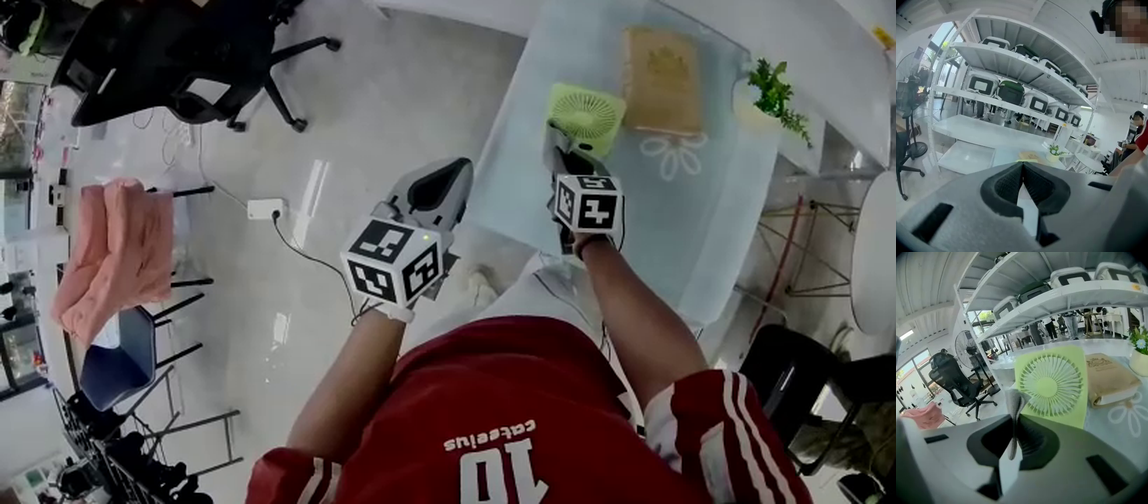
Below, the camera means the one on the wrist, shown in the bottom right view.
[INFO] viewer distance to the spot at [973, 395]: 0.92 m.
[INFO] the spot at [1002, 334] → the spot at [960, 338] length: 3.41 m.
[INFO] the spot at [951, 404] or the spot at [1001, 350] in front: The spot at [951, 404].
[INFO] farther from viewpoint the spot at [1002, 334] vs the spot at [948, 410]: The spot at [948, 410].
